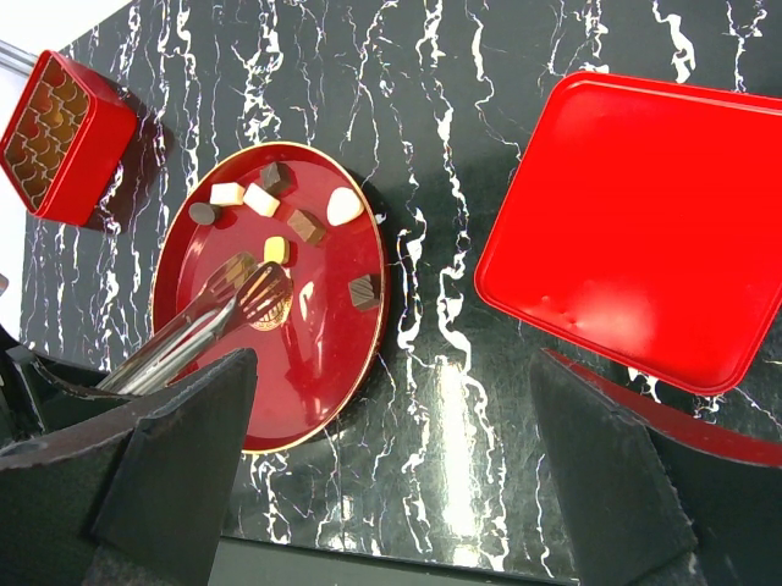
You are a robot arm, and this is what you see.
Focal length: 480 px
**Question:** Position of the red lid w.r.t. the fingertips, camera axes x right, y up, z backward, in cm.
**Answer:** (16.6, 5.5, -17.9)

